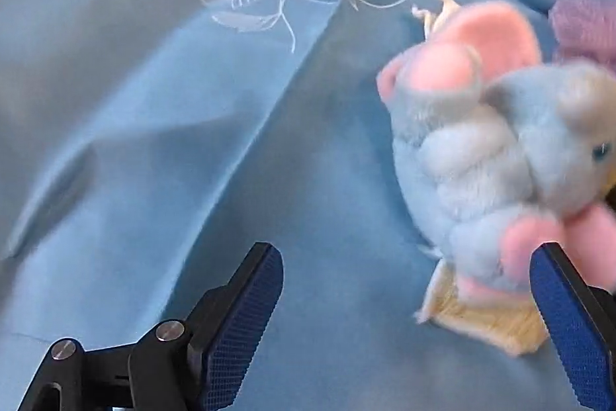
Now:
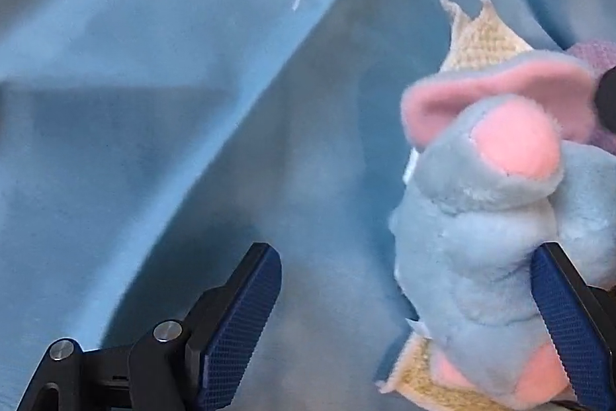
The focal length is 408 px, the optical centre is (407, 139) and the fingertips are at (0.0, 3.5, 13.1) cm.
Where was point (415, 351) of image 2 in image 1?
[443, 280]
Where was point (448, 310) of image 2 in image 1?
[441, 222]
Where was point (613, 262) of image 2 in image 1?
[574, 145]
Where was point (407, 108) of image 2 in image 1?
[381, 86]
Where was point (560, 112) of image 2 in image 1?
[501, 48]
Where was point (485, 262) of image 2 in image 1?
[448, 168]
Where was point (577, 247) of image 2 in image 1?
[535, 143]
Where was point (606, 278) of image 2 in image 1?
[577, 165]
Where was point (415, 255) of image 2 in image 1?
[411, 190]
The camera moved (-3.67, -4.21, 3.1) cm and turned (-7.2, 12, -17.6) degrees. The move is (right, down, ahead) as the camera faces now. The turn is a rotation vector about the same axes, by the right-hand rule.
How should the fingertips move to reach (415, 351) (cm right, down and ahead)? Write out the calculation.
In image 1: (443, 280)
Lens distortion: too large to triangulate
Estimated depth: about 13.0 cm
Right of the camera: about 0.3 cm
Down from the camera: about 7.5 cm
From the fingertips = (right, down, depth) - fingertips = (0.3, 7.5, 13.0) - (0.0, 3.5, 13.1) = (0.3, 4.0, -0.1) cm
If I closed now, would that point be between the fingertips? no
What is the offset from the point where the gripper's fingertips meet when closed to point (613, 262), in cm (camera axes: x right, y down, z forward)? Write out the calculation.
In image 1: (574, 145)
Lens distortion: too large to triangulate
Estimated depth: about 11.2 cm
Right of the camera: about 6.4 cm
Down from the camera: about 3.9 cm
From the fingertips = (right, down, depth) - fingertips = (6.4, 3.9, 11.2) - (0.0, 3.5, 13.1) = (6.4, 0.4, -1.9) cm
If I closed now, would that point be between the fingertips? no
